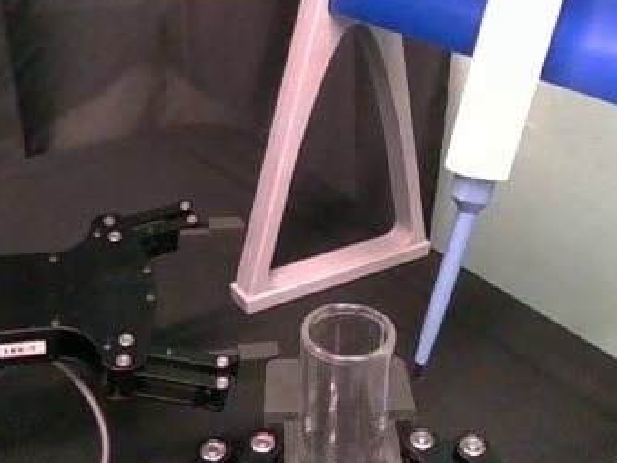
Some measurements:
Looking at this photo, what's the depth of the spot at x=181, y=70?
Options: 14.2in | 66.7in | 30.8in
30.8in
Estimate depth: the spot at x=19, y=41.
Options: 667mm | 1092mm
667mm
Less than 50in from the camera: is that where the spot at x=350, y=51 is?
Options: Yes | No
Yes
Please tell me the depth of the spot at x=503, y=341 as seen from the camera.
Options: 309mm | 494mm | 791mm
494mm
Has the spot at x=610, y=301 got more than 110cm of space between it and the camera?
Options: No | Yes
No
